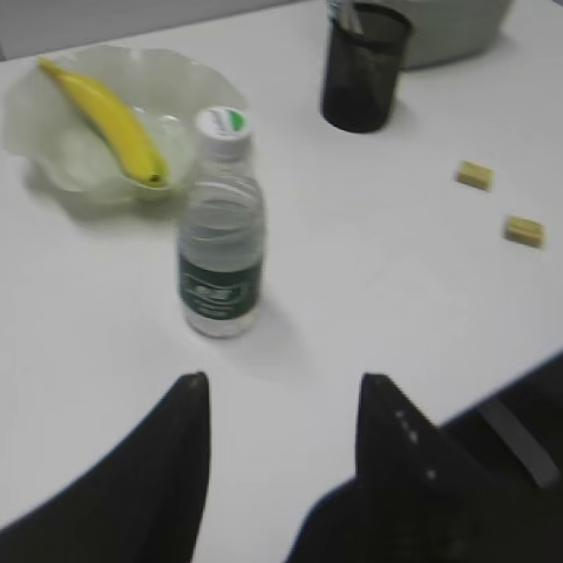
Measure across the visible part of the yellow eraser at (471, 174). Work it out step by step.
Actual size ≈ 3.0 cm
Edges: (459, 170), (490, 180)
Apparent size = √((490 - 459)² + (180 - 170)²) = 33 px
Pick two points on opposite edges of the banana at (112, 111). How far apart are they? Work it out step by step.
Actual size ≈ 3.4 cm
Edges: (95, 126), (123, 103)
Apparent size = √((123 - 95)² + (126 - 103)²) = 36 px
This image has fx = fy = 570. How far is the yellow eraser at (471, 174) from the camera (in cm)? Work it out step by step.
Depth = focal length · actual size / apparent size = 570 · 3.0 / 33 = 51.8 cm
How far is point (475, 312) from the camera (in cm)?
45.7
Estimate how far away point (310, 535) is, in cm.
33.4
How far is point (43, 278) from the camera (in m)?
0.444
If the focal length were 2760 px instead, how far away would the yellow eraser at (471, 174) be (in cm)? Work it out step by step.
Depth = focal length · actual size / apparent size = 2760 · 3.0 / 33 = 250.9 cm
